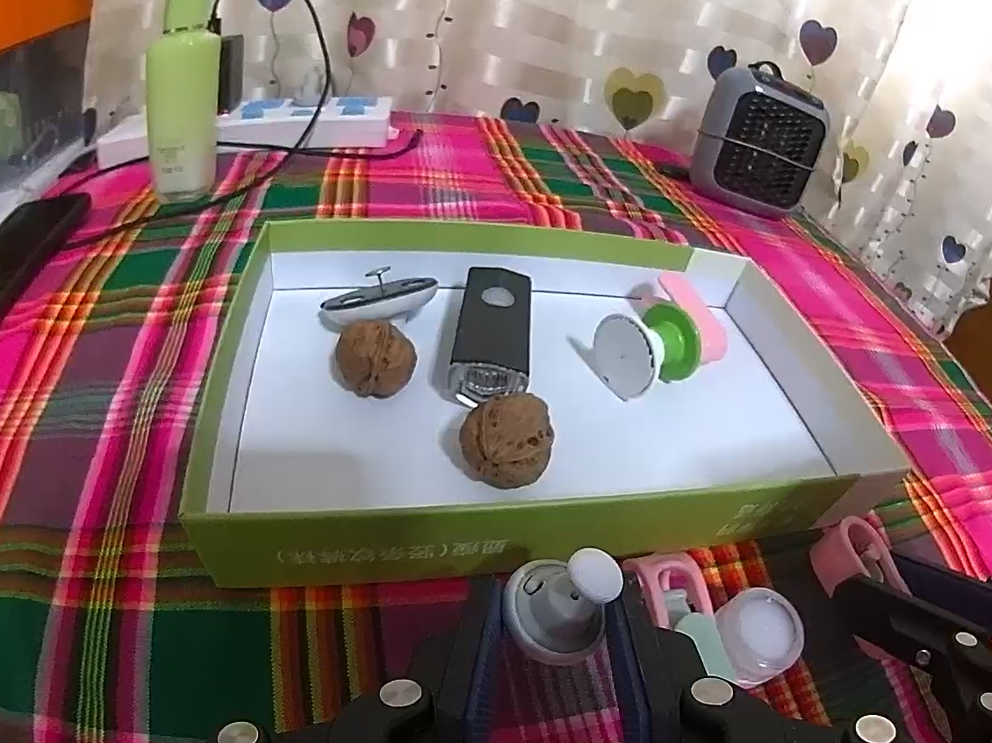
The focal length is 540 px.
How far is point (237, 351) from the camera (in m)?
0.156
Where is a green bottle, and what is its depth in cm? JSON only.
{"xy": [182, 90], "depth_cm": 20.2}
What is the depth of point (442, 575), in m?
0.144
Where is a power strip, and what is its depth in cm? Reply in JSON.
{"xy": [289, 117], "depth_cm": 31.6}
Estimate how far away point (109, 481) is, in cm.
13.4
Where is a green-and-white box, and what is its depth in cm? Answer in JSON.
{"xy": [464, 546], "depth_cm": 13.4}
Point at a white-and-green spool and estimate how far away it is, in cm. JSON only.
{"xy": [645, 349], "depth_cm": 19.4}
